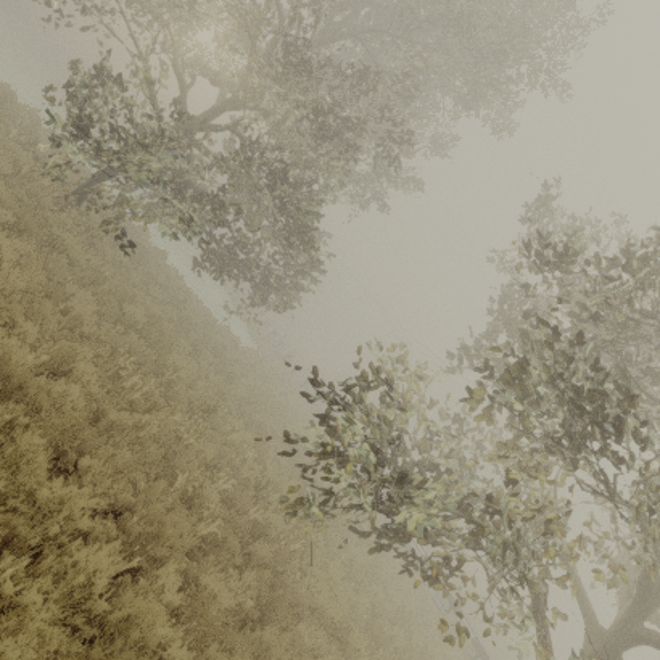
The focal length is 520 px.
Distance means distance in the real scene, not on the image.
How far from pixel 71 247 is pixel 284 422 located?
11.4 m

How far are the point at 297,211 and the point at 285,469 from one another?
7.50 meters

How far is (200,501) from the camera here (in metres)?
8.54

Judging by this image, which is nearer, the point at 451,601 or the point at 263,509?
the point at 263,509

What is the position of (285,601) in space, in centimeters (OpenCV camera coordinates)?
(-57, 391, 806)

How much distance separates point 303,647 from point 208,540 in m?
2.00

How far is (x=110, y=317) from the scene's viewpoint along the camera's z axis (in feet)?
36.3

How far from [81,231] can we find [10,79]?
1921 cm

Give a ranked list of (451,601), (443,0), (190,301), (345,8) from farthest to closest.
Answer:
(451,601), (190,301), (345,8), (443,0)

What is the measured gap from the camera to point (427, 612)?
17.9 metres

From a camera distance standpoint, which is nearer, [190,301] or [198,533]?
[198,533]

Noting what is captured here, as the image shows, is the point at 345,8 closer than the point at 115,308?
No

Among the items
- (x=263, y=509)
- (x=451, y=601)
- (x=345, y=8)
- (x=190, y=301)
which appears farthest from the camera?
(x=451, y=601)

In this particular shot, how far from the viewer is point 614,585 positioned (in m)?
4.79

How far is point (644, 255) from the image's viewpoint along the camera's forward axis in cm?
631

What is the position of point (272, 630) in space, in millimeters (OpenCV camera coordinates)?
(-702, 4021, 7534)

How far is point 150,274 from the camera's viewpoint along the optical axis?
1660cm

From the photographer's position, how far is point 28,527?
5252mm

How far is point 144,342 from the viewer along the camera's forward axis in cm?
1091

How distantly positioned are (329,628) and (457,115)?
15.6m

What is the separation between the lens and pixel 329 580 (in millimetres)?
11228

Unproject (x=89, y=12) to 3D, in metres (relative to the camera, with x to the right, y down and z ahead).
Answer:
(-6.02, -8.12, 13.37)
